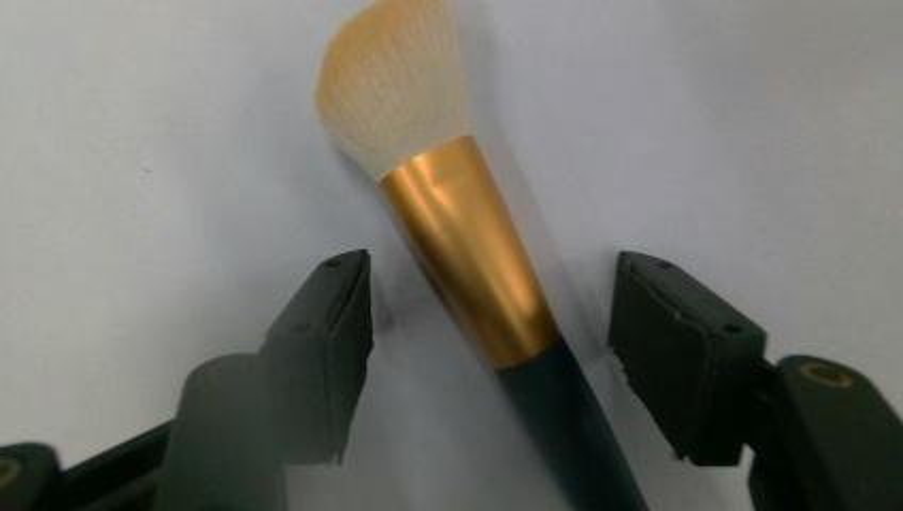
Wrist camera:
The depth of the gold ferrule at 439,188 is 0.09 metres.
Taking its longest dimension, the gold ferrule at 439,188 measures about 0.05 metres.
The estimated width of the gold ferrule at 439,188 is 0.02 metres.
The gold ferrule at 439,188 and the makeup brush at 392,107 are 0.02 metres apart.
